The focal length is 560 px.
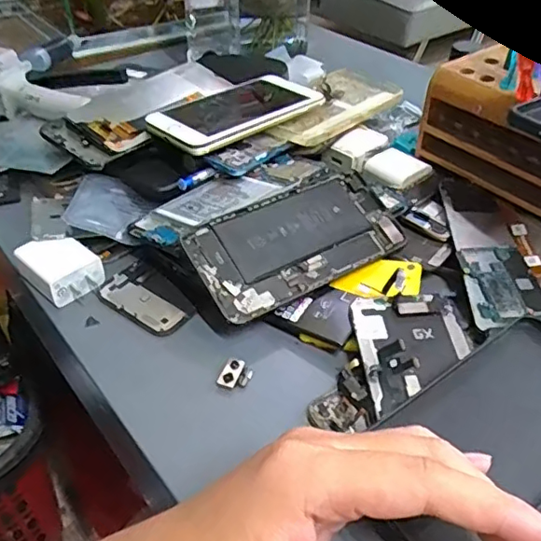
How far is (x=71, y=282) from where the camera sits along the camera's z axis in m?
0.38

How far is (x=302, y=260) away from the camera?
386 millimetres

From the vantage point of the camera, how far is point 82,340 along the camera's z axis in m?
0.36

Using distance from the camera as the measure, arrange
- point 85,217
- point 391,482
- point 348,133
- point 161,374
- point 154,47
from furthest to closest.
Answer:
point 154,47 > point 348,133 > point 85,217 > point 161,374 > point 391,482

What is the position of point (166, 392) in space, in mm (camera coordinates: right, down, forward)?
(-61, 71, 331)

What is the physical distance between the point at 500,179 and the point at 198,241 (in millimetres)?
253

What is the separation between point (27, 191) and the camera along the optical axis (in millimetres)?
473

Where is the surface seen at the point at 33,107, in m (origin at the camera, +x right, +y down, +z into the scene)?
(-0.222, -0.152, 0.527)

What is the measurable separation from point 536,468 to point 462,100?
0.27 meters

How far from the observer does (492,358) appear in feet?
1.07

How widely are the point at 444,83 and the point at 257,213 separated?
0.18 m

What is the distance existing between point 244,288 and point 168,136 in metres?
0.17

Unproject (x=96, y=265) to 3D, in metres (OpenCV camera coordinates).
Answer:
(-0.122, -0.004, 0.396)

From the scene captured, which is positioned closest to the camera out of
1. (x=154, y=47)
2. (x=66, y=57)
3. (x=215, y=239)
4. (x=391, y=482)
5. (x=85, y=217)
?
(x=391, y=482)

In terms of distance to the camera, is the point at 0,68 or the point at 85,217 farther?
the point at 0,68

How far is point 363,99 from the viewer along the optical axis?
574 mm

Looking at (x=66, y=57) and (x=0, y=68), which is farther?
(x=66, y=57)

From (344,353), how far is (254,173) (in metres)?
0.18

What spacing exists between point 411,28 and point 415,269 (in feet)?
6.73

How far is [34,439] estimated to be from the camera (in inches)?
28.50

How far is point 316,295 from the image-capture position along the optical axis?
37.7 centimetres

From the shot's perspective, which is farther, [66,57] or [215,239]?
[66,57]

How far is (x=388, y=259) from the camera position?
40.1 cm
